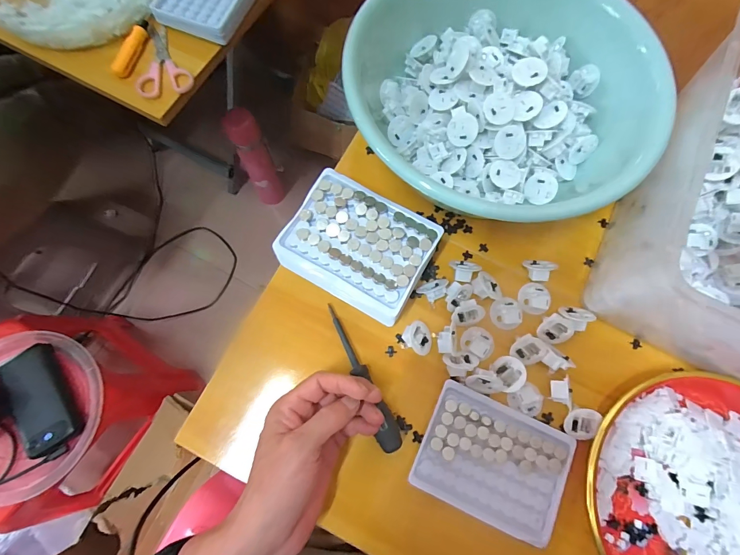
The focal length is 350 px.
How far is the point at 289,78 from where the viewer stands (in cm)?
86.8

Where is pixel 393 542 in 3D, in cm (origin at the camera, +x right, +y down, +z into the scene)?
(2.0, 23.2, 30.5)

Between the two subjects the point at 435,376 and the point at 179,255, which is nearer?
the point at 435,376

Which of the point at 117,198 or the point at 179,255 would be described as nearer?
the point at 117,198

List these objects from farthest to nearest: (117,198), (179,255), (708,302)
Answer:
(179,255), (117,198), (708,302)

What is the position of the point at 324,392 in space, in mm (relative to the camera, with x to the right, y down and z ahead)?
(-38, 98, 297)

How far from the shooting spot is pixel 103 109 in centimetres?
67.7

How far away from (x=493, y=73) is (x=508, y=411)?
13.28 inches

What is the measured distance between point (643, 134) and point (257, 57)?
0.634 metres

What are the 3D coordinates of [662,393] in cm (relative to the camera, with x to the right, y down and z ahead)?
(27.4, 10.8, 32.5)

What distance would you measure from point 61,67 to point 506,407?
619 millimetres

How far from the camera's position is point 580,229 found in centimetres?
37.8

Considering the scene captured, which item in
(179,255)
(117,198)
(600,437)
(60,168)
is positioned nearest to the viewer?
(600,437)

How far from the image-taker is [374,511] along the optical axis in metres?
0.311

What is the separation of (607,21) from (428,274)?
0.305 m

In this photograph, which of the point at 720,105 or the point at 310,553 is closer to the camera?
the point at 720,105

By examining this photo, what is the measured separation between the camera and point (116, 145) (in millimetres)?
709

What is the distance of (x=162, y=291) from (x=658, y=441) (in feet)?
2.993

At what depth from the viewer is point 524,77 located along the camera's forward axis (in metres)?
0.336

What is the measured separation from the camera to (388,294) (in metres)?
0.309

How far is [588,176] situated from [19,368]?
74.7 centimetres

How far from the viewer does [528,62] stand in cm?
34.0

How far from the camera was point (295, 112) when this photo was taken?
2.618 ft
